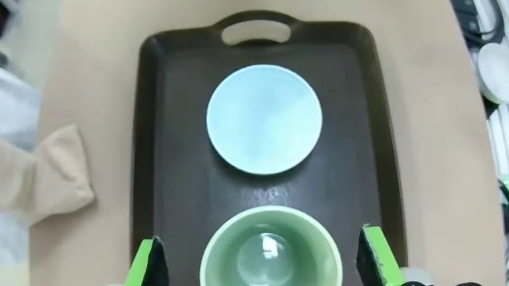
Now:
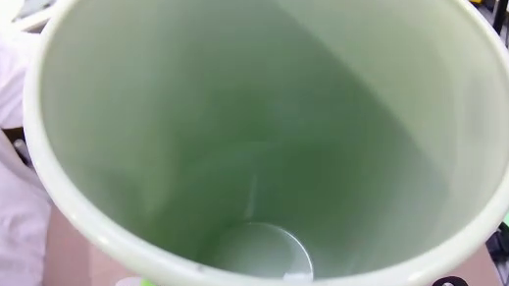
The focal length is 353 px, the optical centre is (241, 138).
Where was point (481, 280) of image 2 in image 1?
[491, 262]
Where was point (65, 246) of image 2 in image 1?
[59, 152]
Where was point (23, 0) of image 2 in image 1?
out of view
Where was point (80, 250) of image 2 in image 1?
[78, 158]
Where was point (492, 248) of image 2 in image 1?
hidden
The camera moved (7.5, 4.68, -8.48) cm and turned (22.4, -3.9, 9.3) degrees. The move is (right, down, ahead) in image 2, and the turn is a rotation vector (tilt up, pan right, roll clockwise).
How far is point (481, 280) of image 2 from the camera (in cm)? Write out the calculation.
In image 1: (491, 262)
Lens distortion: too large to triangulate
Depth ≈ 33.2 cm
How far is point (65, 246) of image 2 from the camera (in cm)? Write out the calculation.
In image 1: (59, 152)
Lens distortion: too large to triangulate
Depth ≈ 45.3 cm
